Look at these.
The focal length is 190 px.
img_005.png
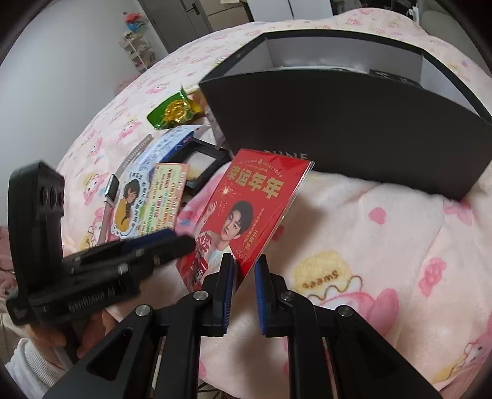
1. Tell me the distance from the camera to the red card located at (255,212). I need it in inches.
4.6 inches
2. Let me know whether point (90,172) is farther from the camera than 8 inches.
Yes
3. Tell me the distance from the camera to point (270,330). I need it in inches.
2.5 inches
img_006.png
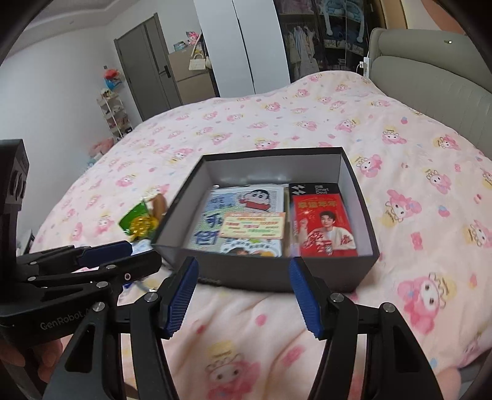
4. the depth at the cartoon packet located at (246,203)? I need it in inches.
14.2 inches
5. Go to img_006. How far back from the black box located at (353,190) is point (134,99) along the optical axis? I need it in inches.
81.1 inches
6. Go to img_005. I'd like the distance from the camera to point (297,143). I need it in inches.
6.4 inches
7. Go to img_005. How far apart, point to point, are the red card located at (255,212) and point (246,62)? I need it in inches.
8.3 inches
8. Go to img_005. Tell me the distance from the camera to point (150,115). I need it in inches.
12.7 inches
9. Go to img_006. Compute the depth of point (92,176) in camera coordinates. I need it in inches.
30.7 inches
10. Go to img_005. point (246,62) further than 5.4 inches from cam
Yes
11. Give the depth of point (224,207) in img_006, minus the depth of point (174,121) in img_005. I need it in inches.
3.3 inches
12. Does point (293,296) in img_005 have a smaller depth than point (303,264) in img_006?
Yes
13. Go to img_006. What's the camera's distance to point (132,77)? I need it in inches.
81.2 inches
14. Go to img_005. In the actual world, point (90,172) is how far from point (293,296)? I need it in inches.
19.1 inches
